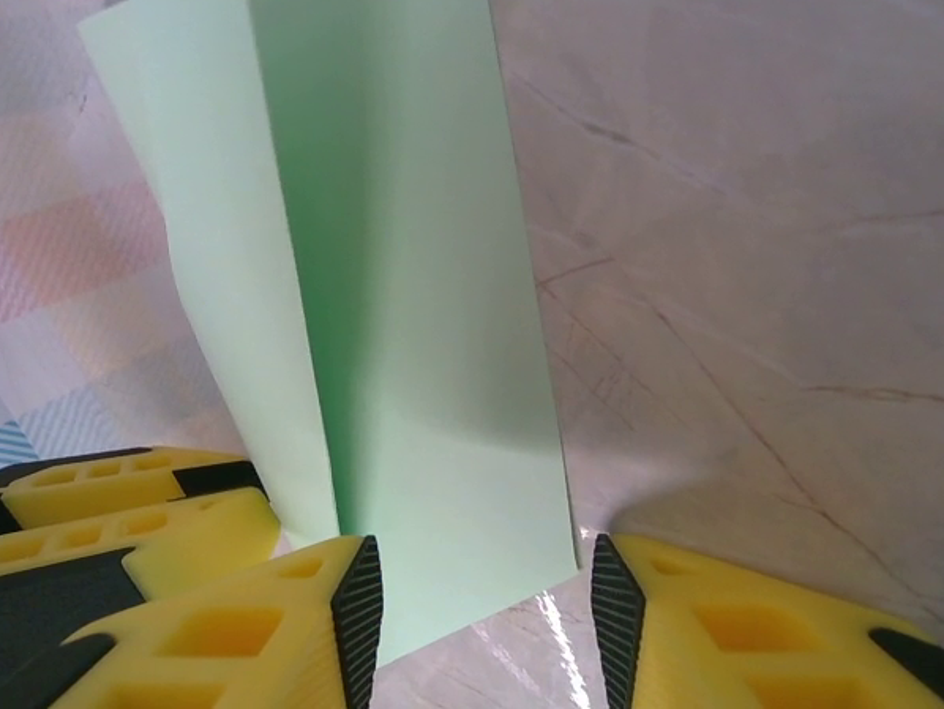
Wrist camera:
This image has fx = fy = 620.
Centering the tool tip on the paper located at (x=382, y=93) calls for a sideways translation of 14 mm to the left.
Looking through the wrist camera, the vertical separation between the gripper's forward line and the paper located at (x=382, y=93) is 65 mm up.
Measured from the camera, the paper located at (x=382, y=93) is 80 mm away.
